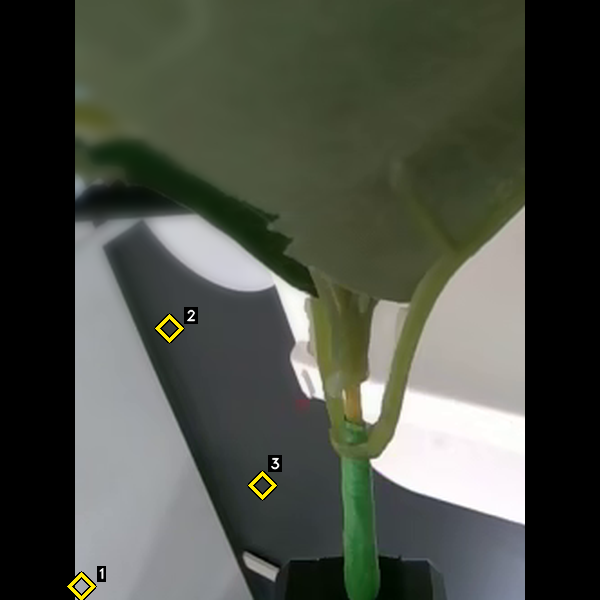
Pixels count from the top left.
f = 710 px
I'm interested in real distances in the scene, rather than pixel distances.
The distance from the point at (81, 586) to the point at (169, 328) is 0.78 metres.
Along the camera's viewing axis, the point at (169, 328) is 2.16 metres out.
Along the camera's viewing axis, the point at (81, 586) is 2.19 metres out.
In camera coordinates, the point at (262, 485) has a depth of 2.38 metres.
